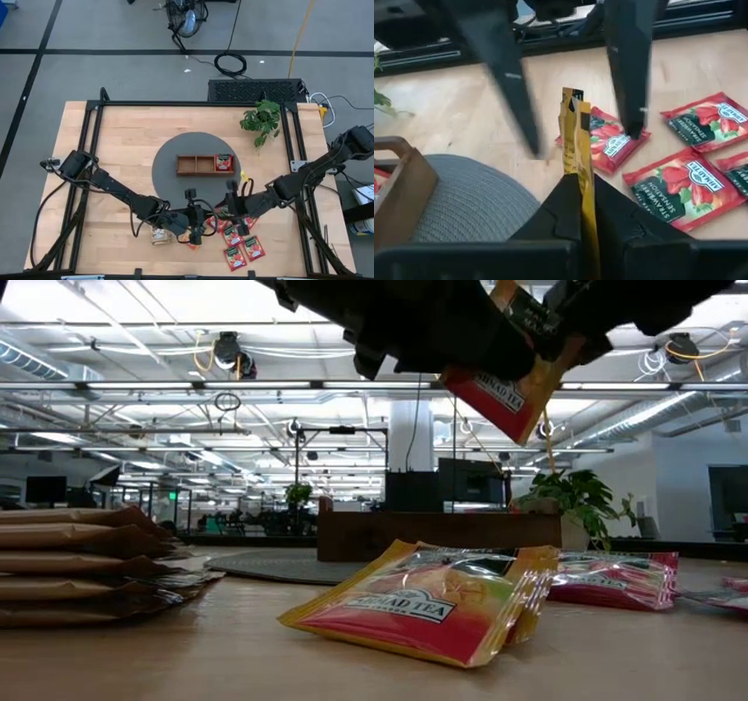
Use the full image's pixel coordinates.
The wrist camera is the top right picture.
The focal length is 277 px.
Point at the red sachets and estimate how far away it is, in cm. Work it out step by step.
Location: (677, 180)
Edges: (667, 156), (702, 224)
Apparent span = √((702 − 667)² + (224 − 156)²) = 76 px
Actual span ≈ 6.4 cm
Depth = focal length × actual span / apparent span = 277 × 6.4 / 76 = 23.3 cm
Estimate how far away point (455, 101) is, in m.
0.410
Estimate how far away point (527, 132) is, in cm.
11.1
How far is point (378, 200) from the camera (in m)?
0.223
